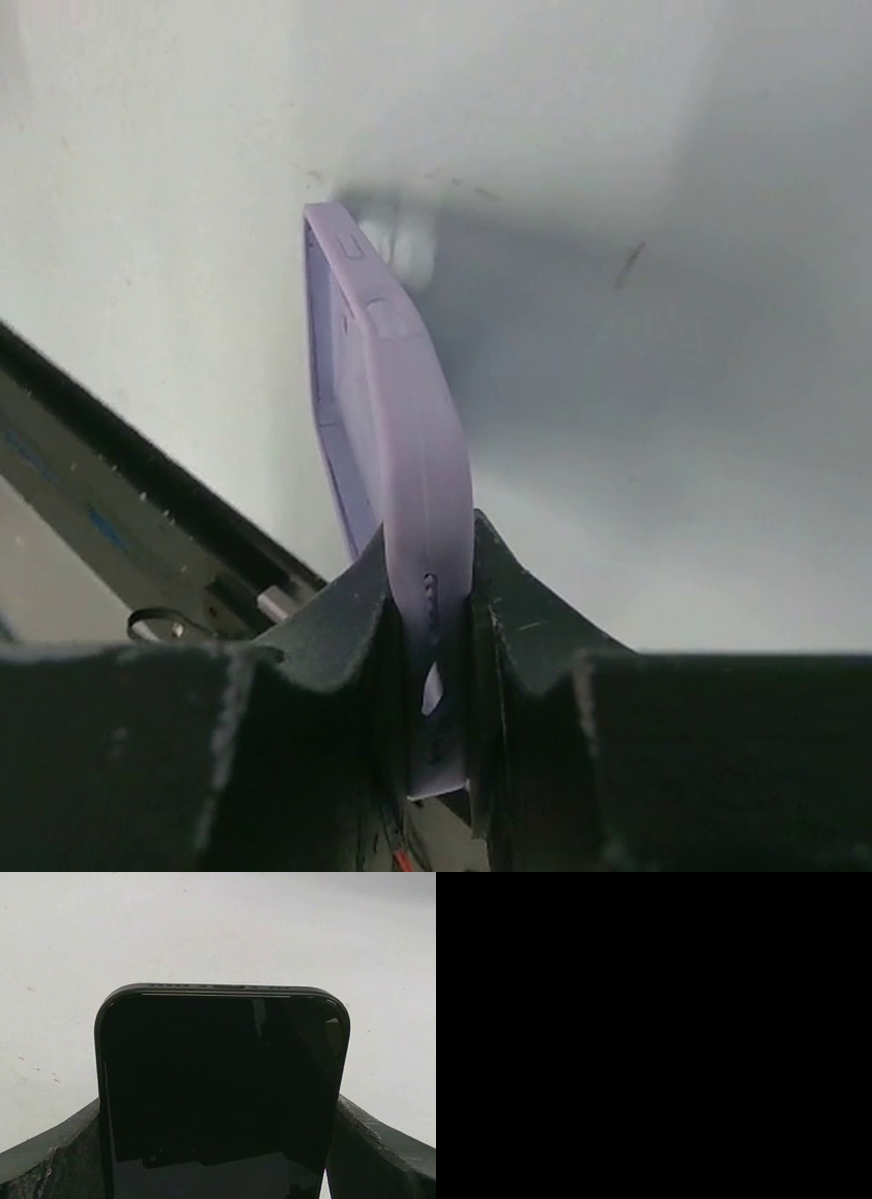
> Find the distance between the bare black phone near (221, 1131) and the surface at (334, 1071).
3.9 cm
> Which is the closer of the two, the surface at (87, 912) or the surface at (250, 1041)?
the surface at (250, 1041)
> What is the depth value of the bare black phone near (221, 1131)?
12.3 cm
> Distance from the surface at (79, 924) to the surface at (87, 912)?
1.3 cm
